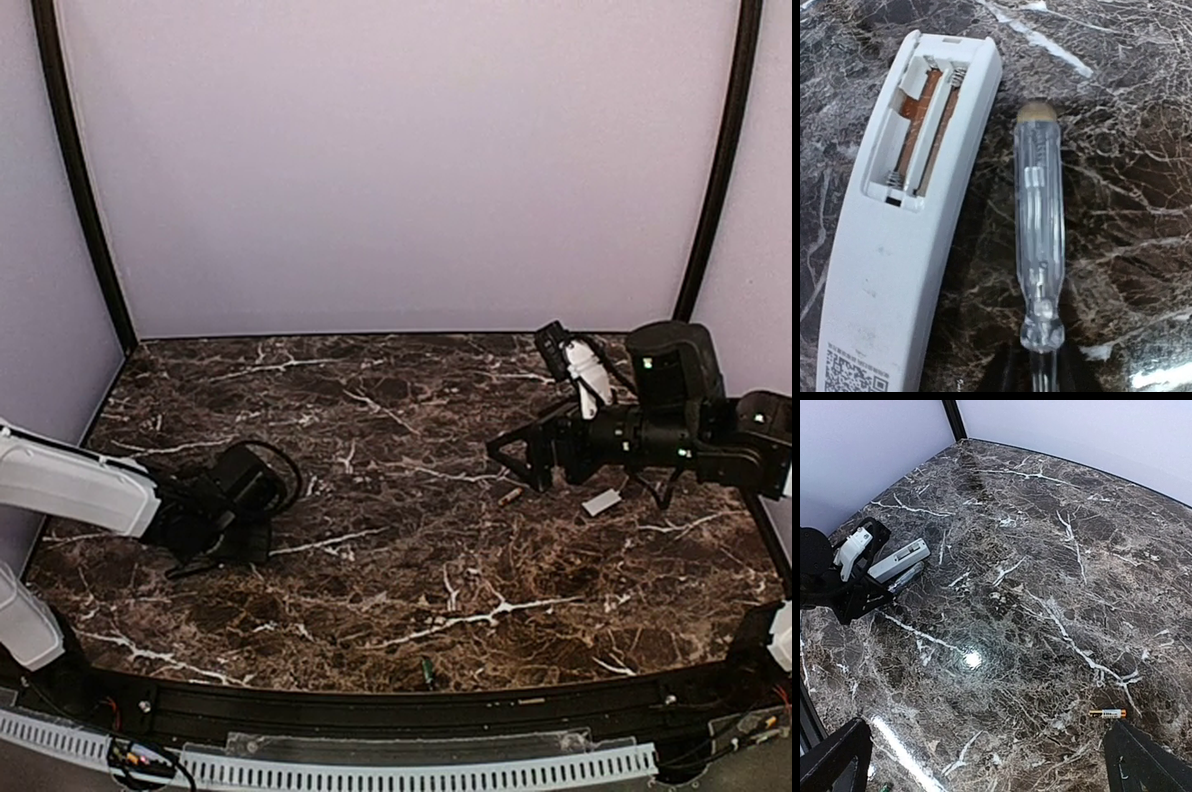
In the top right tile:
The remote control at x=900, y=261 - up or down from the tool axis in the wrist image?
Up
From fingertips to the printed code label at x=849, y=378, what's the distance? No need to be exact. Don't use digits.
Seven centimetres
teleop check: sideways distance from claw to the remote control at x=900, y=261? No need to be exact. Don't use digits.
Left by four centimetres
